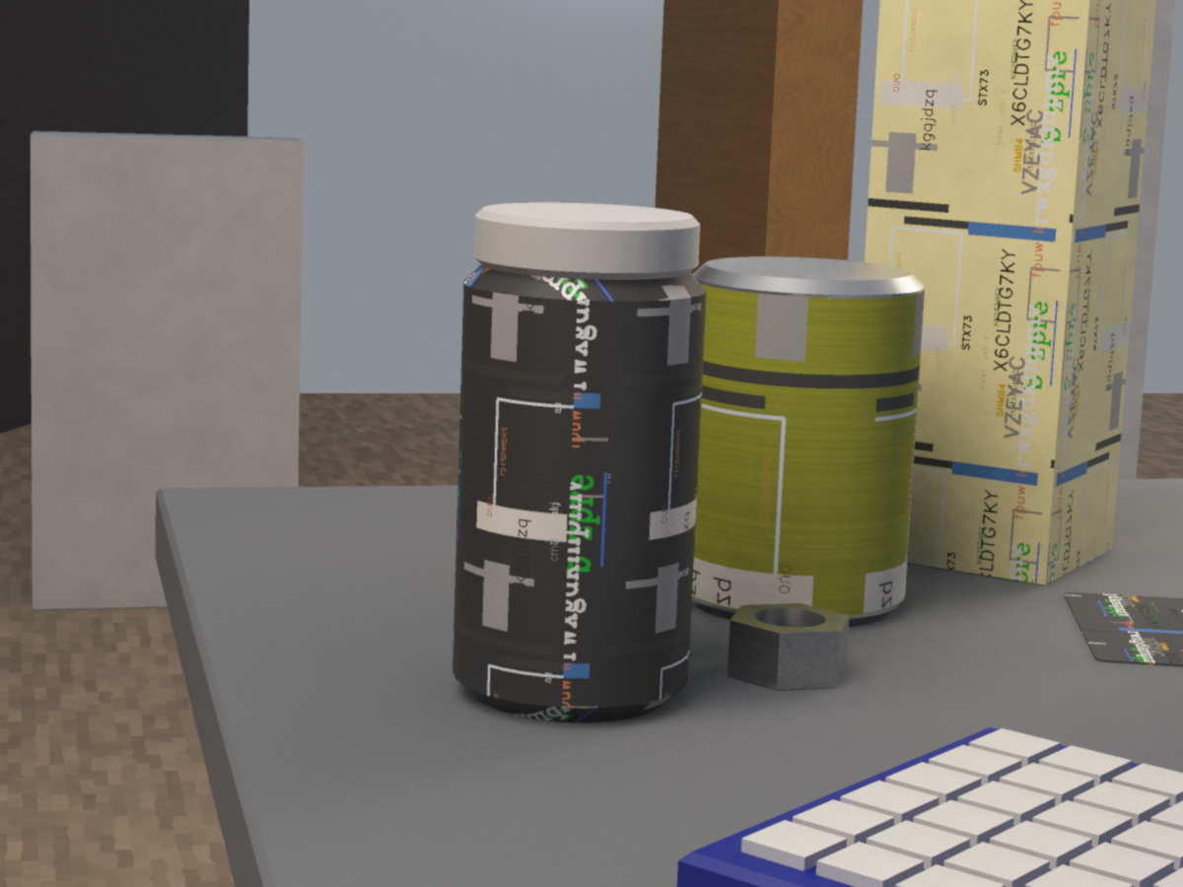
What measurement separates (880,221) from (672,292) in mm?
221

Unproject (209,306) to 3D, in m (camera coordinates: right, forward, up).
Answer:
(-0.519, 3.193, 0.187)

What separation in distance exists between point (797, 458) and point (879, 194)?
5.34 inches

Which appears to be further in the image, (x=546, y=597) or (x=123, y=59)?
(x=123, y=59)

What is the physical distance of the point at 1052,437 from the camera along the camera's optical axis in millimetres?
796

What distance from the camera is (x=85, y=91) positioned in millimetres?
4711

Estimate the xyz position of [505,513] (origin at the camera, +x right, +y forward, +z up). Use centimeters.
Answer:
(-2.3, 62.0, -1.9)

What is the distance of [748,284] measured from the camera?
0.722 m

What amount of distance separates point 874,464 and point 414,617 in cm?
15.1

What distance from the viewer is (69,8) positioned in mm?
4619

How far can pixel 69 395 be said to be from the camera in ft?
10.406

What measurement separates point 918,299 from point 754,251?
3.060 meters

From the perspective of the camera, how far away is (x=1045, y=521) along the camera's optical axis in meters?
0.802

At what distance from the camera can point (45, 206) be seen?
311.9cm

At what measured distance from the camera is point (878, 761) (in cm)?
60.8

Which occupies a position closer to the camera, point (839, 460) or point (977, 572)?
point (839, 460)

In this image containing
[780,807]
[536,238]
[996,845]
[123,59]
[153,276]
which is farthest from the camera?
[123,59]

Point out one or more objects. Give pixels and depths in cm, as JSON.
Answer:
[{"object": "jar", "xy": [578, 459], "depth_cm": 61.2}, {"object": "nut", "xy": [788, 647], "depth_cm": 66.6}]
